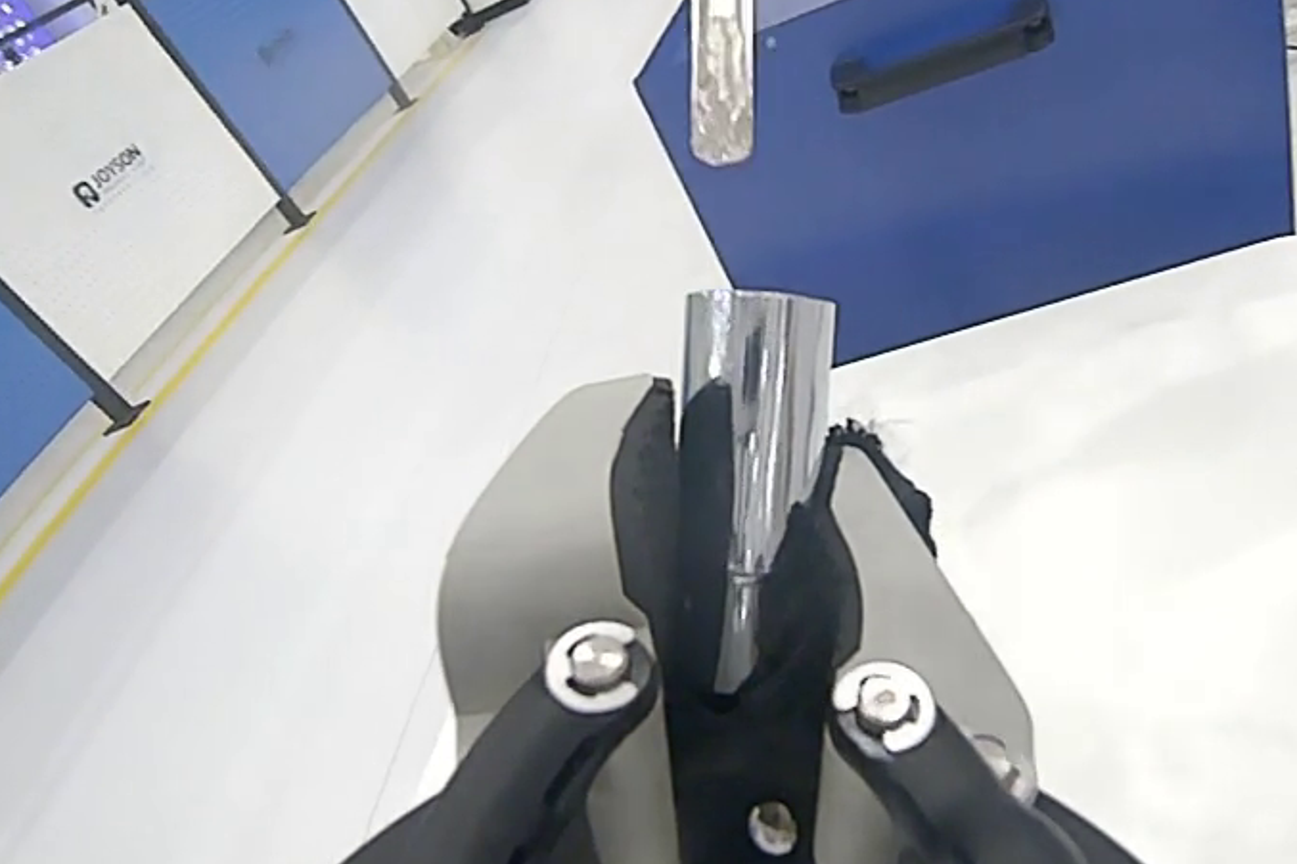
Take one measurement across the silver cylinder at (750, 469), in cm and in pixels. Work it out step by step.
Physical span ≈ 4.9 cm
Edges: (737, 686), (762, 292)
Span in pixels = √((762 - 737)² + (686 - 292)²) = 395 px
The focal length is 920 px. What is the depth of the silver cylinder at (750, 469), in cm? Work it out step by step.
Distance = focal length · physical span / span in pixels = 920 · 4.9 / 395 = 11.4 cm
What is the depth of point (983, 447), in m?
0.552
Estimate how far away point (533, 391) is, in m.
2.129
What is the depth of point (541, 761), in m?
0.076
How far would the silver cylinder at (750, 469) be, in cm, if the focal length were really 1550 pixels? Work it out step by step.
Distance = focal length · physical span / span in pixels = 1550 · 4.9 / 395 = 19.2 cm
